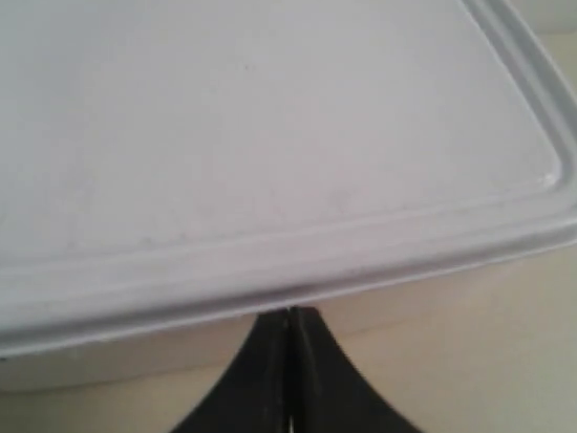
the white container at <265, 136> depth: 13.1 centimetres
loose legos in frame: no
